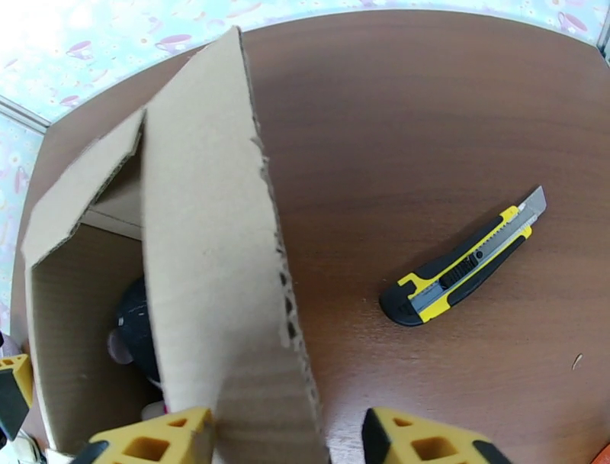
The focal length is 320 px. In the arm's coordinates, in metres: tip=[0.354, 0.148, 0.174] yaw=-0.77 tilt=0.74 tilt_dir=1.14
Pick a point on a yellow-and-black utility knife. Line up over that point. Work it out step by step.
Yellow-and-black utility knife: at (437, 285)
Going straight down, the gripper lands at: (358, 359)
Gap right in the picture ≈ 0.062 m
Gap up in the picture ≈ 0.052 m
Picture right, in the arm's axes = (cos(yaw), sin(yaw)) = (cos(-0.77), sin(-0.77)) = (0.718, -0.696)
Picture up, in the arm's axes = (-sin(yaw), cos(yaw)) = (0.696, 0.718)
Move = gap right · picture right + gap up · picture up = 0.062 · (0.718, -0.696) + 0.052 · (0.696, 0.718) = (0.081, -0.006) m
Goal = tip + move = (0.354, 0.148) + (0.081, -0.006) = (0.435, 0.142) m
Length of the move = √(0.081² + (-0.006)²) = 0.081 m
Lined up before the move (within 0.02 m)? 0.081 ≥ 0.02, so no
